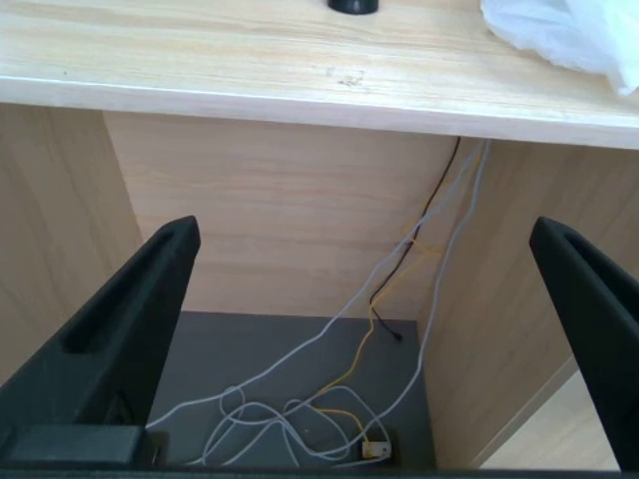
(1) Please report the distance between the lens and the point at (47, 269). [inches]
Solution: The point at (47, 269) is at a depth of 26 in.
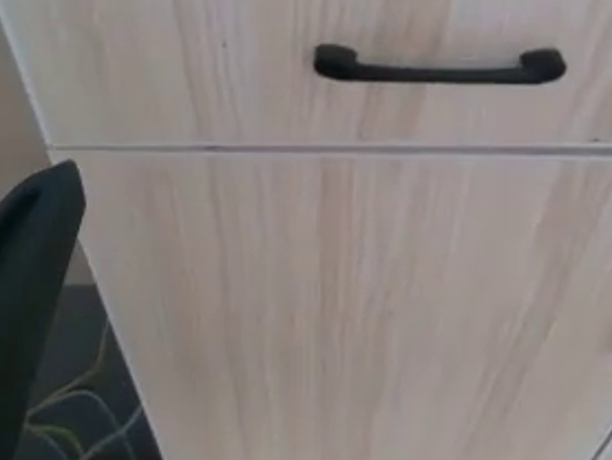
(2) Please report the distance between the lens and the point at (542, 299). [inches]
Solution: The point at (542, 299) is at a depth of 23 in.
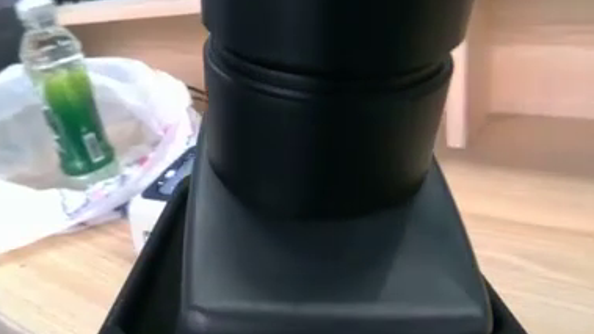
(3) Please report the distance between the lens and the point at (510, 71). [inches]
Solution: The point at (510, 71) is at a depth of 22 in.
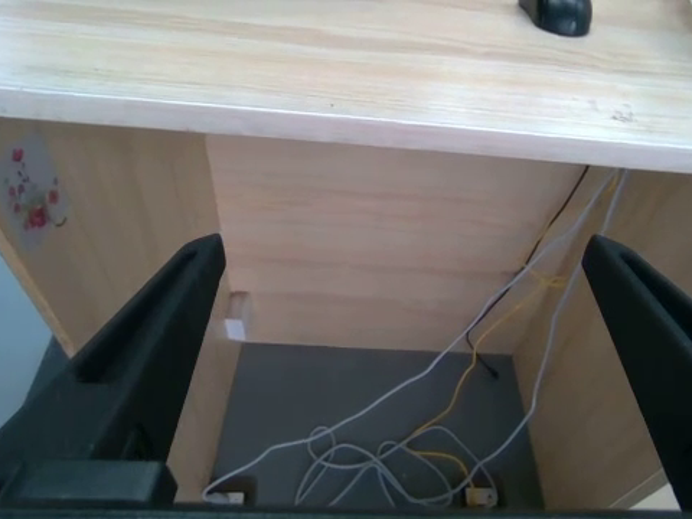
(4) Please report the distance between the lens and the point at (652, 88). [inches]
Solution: The point at (652, 88) is at a depth of 13 in.
